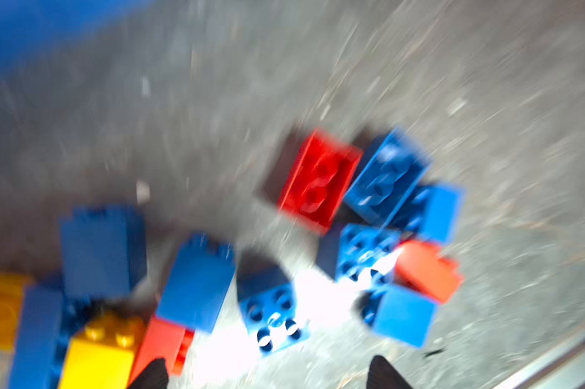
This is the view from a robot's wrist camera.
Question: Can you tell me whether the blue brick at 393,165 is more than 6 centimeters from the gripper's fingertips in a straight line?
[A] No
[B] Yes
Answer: B

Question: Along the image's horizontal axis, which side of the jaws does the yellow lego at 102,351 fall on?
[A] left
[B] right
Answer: A

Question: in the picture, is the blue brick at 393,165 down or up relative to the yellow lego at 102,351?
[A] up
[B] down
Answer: A

